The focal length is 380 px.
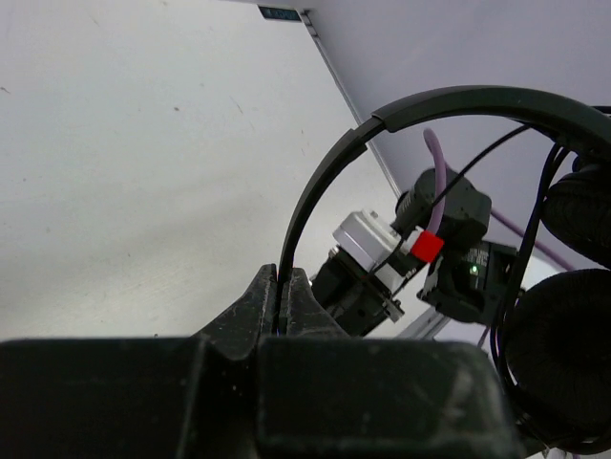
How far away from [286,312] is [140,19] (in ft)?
2.114

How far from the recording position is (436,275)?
0.356m

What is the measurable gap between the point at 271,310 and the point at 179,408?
63 mm

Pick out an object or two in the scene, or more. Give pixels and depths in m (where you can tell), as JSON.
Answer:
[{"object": "fine cord", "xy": [477, 159]}, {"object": "earcups", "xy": [563, 364], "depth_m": 0.149}, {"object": "thin headband", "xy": [325, 183], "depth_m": 0.118}]

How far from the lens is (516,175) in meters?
0.684

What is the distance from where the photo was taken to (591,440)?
0.147 metres

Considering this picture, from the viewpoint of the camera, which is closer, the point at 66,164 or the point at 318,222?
the point at 66,164

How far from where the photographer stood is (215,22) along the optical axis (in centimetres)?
66.6

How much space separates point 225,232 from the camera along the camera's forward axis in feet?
1.767

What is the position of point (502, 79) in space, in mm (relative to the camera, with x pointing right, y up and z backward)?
(357, 268, -649)

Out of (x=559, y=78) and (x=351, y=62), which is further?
(x=351, y=62)

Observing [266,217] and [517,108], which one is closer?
[517,108]

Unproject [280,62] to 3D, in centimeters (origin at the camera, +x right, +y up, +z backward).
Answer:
(-3.5, 33.2, -72.7)

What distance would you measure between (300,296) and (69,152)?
1.516ft

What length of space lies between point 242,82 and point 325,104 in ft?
0.612

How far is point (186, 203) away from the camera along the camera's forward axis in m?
0.520

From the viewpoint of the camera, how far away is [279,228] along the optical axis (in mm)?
594

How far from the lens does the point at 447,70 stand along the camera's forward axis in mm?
707
